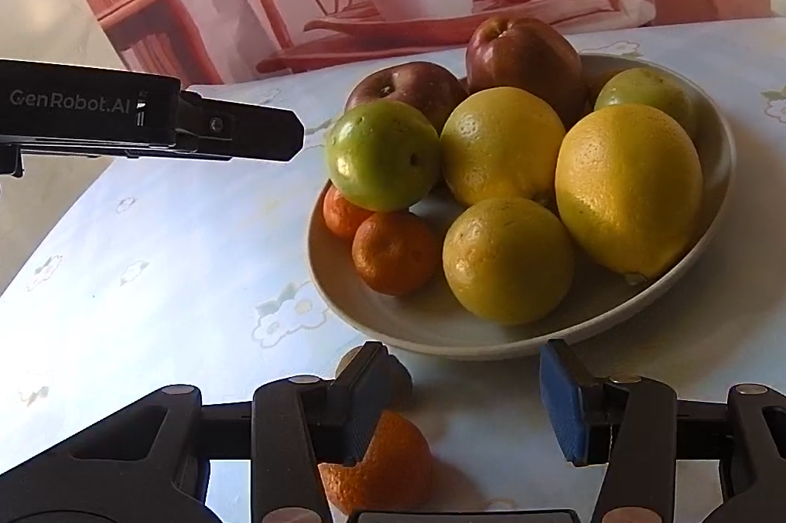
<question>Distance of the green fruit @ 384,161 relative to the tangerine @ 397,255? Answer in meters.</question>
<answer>0.039</answer>
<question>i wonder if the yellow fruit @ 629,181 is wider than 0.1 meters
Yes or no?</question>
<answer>no</answer>
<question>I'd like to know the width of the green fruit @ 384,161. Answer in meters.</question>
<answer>0.047</answer>
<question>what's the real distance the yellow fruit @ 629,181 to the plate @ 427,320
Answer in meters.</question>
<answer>0.098</answer>
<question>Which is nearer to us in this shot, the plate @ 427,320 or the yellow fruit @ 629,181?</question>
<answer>yellow fruit</answer>
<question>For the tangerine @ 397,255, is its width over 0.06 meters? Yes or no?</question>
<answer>no</answer>
